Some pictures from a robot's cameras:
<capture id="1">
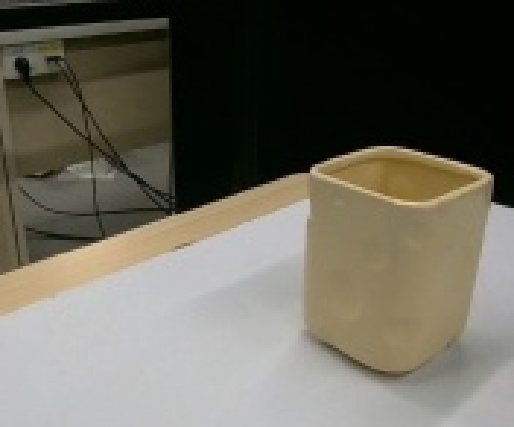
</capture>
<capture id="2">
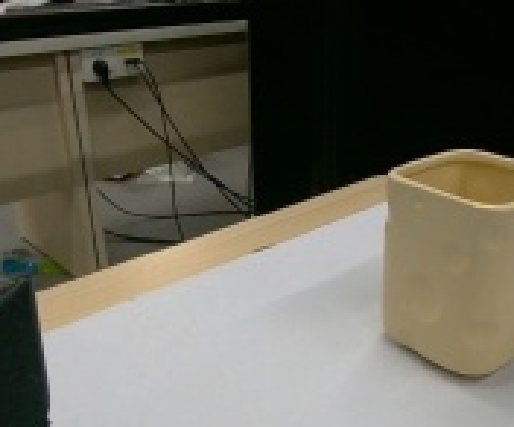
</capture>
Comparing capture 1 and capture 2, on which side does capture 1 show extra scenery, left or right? right
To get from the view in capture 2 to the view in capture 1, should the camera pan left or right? right
